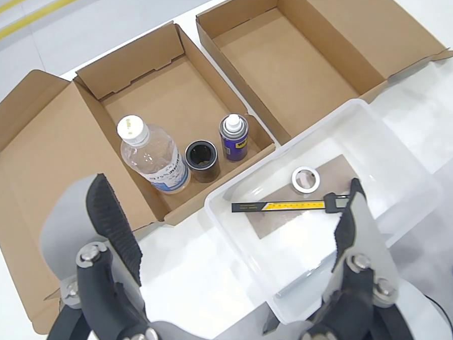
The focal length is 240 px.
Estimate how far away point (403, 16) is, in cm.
54.4
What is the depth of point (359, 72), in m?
0.46
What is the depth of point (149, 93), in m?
0.48
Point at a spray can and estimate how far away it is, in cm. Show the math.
Position in the image: (234, 137)
Edges: (221, 137), (248, 137)
Size in pixels = 248 − 221 = 27 px
Physical size ≈ 4.0 cm
Depth = focal length × physical size ÷ size in pixels = 240 × 4.0 ÷ 27 = 35.6 cm
